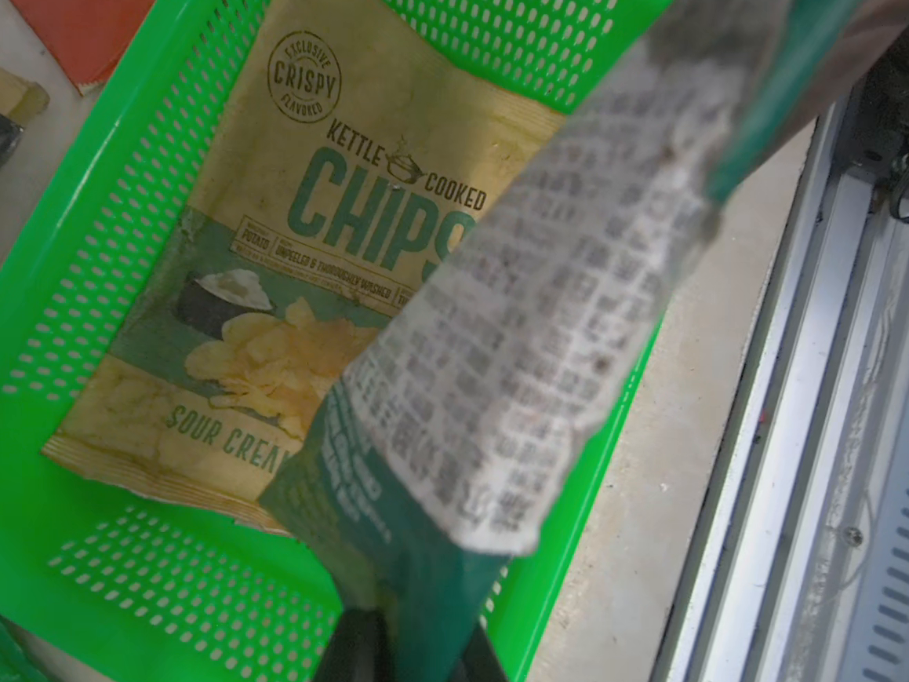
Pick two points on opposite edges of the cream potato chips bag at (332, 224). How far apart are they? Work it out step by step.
True span ≈ 27.8 cm
Edge pixels: (192, 504), (424, 43)
Span in pixels = √((424 − 192)² + (504 − 43)²) = 516 px
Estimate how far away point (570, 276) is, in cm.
5.9
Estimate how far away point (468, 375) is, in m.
0.067
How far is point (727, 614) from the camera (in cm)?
29.7
